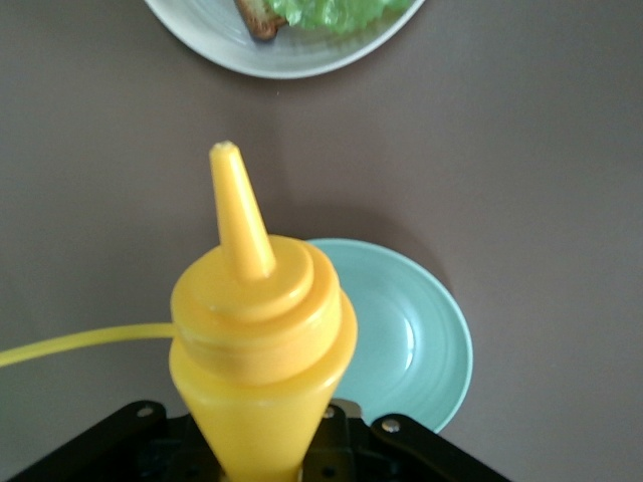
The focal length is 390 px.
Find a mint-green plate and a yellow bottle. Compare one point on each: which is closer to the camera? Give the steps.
Mint-green plate: at (412, 366), depth ≈ 31.0 cm
Yellow bottle: at (262, 350), depth ≈ 7.8 cm
Depths: 7.8 < 31.0
Closer: yellow bottle
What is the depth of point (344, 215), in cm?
28.2
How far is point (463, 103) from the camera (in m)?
0.248
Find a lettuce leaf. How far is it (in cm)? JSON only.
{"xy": [340, 15], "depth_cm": 21.5}
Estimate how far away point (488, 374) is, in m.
0.312
